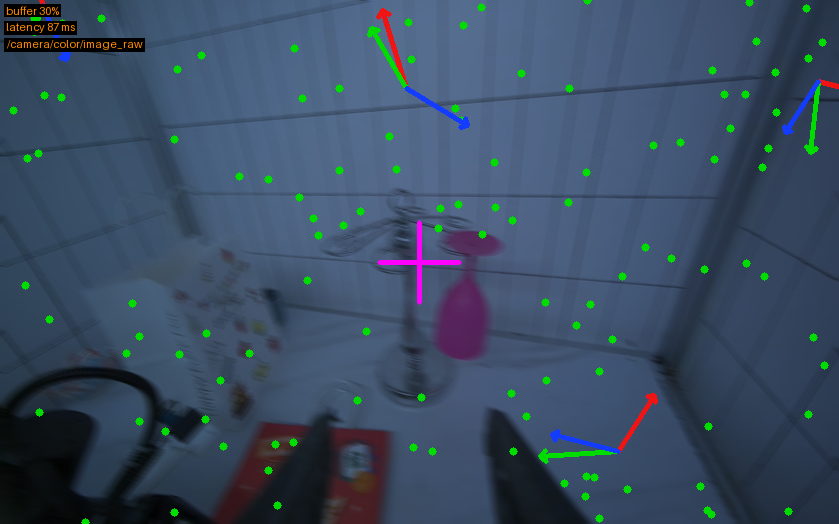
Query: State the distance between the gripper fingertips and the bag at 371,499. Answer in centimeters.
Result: 38.9
